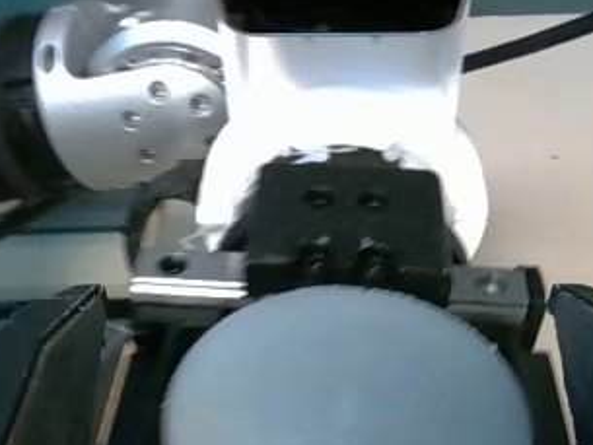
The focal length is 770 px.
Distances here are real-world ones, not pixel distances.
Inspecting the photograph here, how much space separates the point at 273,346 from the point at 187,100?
11.3cm

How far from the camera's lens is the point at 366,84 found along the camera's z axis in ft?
0.55

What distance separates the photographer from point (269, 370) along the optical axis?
0.11 metres

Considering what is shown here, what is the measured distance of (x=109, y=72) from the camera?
0.692ft

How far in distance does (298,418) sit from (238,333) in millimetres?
18

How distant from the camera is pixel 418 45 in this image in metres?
0.16

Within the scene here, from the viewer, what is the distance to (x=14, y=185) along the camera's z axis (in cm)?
23.8

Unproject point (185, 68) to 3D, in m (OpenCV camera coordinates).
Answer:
(-0.030, -0.041, 0.206)

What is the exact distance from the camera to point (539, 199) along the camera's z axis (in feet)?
1.40

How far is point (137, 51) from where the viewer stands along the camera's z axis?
0.693 feet

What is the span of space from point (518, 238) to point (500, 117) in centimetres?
12.7

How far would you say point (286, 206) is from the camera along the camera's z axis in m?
0.15

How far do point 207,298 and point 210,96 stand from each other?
0.272ft

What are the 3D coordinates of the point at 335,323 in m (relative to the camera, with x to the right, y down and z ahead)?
(0.006, 0.015, 0.115)

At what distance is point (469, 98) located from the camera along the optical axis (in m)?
0.52

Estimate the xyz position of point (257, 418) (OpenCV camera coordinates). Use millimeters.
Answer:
(-5, 26, 100)
